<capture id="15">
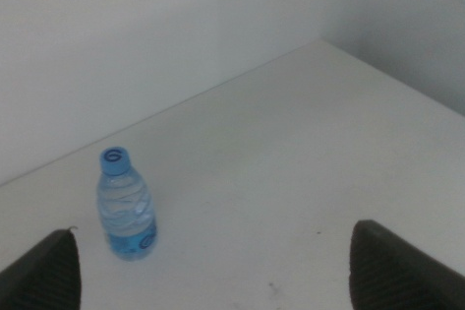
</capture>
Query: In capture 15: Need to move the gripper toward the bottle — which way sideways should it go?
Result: Left
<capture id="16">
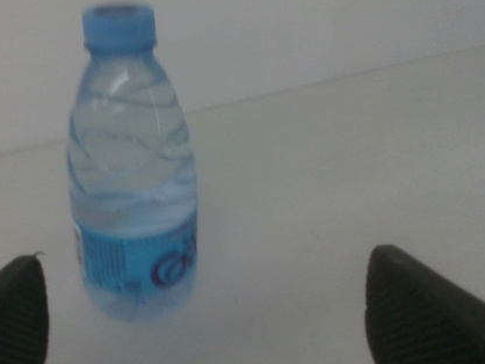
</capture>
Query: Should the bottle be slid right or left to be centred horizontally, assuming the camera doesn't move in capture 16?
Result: Right
